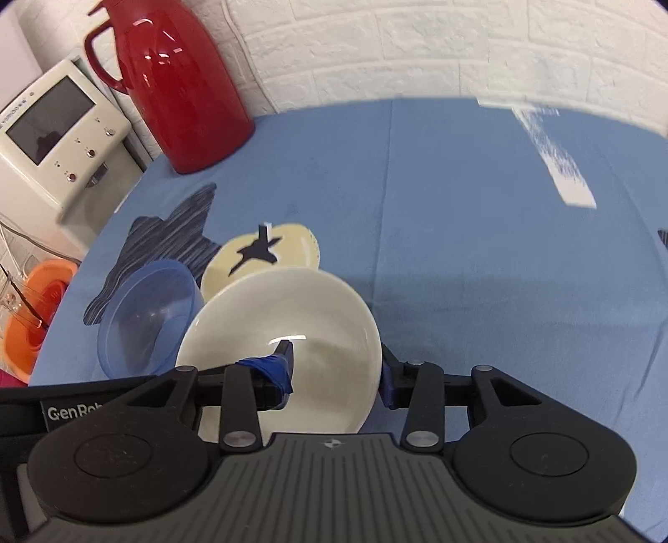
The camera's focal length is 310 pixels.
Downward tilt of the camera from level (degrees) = 52
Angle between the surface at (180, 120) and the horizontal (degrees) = 83
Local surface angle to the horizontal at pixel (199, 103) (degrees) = 83
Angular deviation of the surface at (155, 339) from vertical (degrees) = 89
